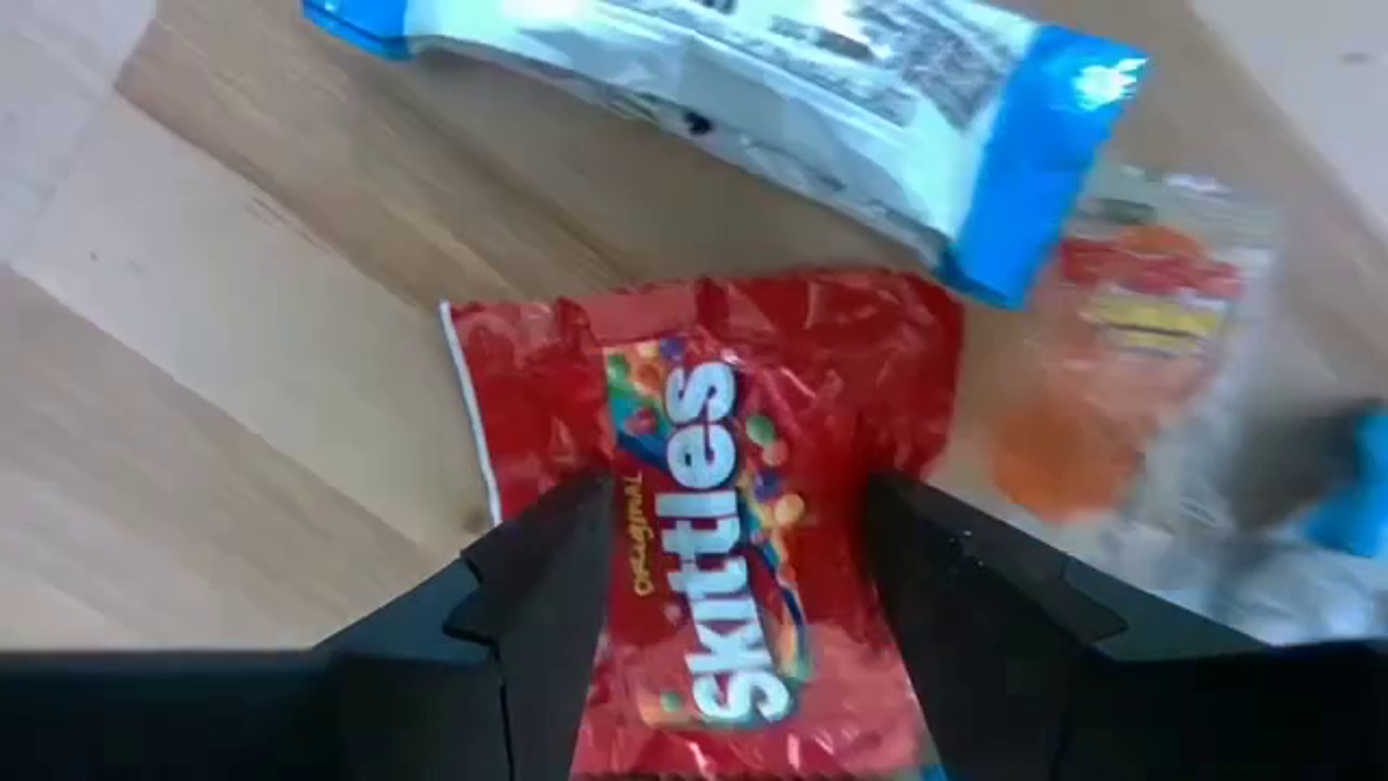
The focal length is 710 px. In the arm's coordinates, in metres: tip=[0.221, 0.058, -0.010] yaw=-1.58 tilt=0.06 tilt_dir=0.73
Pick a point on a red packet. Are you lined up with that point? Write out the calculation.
Red packet: pixel (744, 389)
Going straight down, the gripper lands at: (758, 507)
Offset right in the picture ≈ -0.003 m
Offset up in the picture ≈ 0.020 m
Picture right, in the arm's axes = (cos(yaw), sin(yaw)) = (cos(-1.58), sin(-1.58)) = (-0.009, -1.000)
Picture up, in the arm's axes = (-sin(yaw), cos(yaw)) = (1.000, -0.009)
Move = offset right · picture right + offset up · picture up = -0.003 · (-0.009, -1.000) + 0.020 · (1.000, -0.009) = (0.020, 0.003) m
Goal = tip + move = (0.221, 0.058) + (0.020, 0.003) = (0.241, 0.061) m
Length of the move = √(0.020² + 0.003²) = 0.02022 m
Lined up (within 0.02 m)? 0.02022 ≥ 0.02, so no
